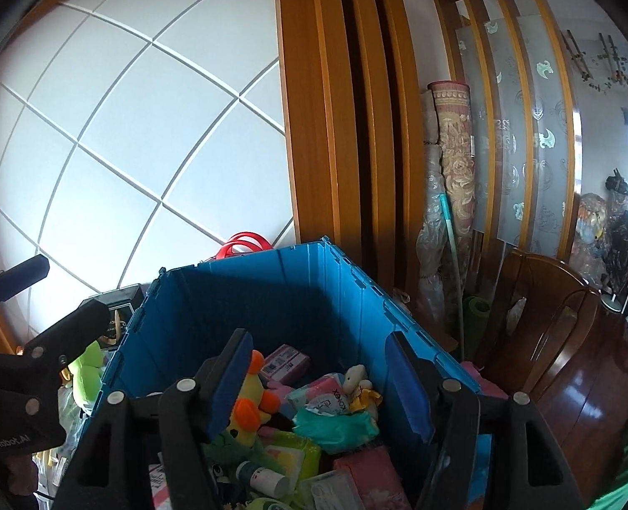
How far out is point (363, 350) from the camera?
40.9 centimetres

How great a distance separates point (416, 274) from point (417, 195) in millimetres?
336

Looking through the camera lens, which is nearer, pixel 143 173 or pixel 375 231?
pixel 143 173

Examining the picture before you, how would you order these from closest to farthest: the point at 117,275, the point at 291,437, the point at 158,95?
the point at 291,437
the point at 158,95
the point at 117,275

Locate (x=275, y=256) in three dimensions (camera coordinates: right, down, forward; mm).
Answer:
(-90, 2, 594)

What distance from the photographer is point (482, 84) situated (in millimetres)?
849

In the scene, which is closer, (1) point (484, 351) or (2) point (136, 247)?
(2) point (136, 247)

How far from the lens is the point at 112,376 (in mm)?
219

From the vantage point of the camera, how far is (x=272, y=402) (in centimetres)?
34.1

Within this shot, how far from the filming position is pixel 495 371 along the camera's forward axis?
0.783 m

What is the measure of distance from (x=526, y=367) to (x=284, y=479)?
92.3 centimetres

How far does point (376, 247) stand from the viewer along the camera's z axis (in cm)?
90.6

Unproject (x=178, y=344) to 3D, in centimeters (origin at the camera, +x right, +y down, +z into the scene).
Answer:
(-28.4, 18.4, 45.9)

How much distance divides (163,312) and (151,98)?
685 mm

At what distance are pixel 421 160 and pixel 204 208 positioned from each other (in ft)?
2.585

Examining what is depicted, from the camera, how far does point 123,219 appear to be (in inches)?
27.00

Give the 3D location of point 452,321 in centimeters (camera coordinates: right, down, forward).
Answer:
(69.3, 32.5, 111.8)

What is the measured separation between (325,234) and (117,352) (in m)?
0.706

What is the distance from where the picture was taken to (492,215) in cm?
102.6

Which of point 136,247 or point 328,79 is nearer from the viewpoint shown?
point 328,79

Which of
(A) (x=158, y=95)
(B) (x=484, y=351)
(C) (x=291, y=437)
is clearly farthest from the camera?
(B) (x=484, y=351)

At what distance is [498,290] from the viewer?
2.572 feet

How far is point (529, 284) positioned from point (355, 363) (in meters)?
0.708
